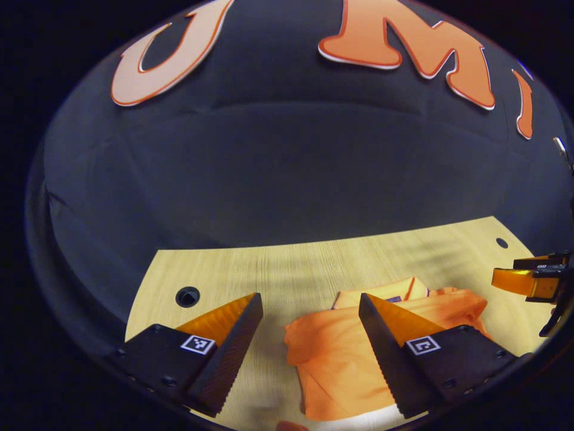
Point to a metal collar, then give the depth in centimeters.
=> I can't answer that: there isn't a metal collar in the photo.
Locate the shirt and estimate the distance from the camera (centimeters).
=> (340, 353), 18.5 cm
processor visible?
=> No.
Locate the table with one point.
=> (298, 264)
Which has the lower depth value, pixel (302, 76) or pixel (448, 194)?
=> Pixel (302, 76).
